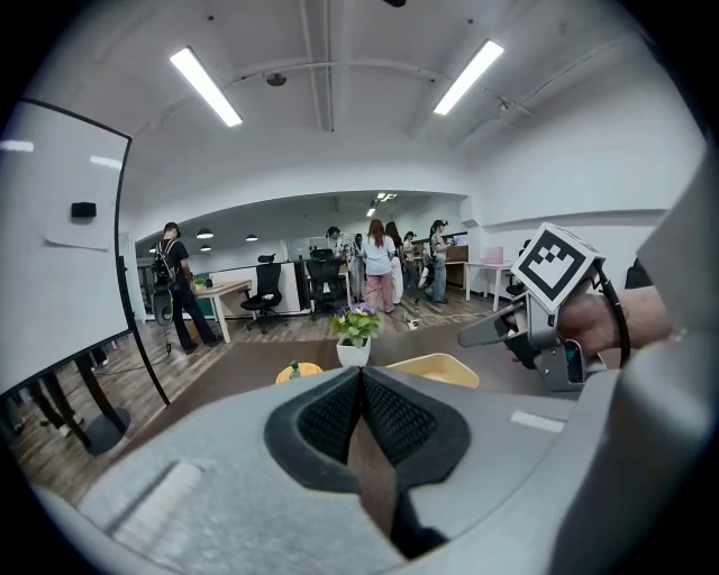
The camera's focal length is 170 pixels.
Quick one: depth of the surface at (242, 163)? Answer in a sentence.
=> As far as I can tell, the surface at (242, 163) is 2.36 m from the camera.
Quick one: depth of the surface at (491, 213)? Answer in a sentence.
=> As far as I can tell, the surface at (491, 213) is 2.58 m from the camera.
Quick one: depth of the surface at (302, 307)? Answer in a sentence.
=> As far as I can tell, the surface at (302, 307) is 3.04 m from the camera.
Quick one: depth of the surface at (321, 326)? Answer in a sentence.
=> As far as I can tell, the surface at (321, 326) is 2.50 m from the camera.
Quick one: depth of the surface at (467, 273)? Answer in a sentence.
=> As far as I can tell, the surface at (467, 273) is 2.96 m from the camera.
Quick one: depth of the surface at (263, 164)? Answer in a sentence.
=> As far as I can tell, the surface at (263, 164) is 2.44 m from the camera.
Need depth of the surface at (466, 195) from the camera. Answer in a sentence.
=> The distance between the lens and the surface at (466, 195) is 2.93 m.
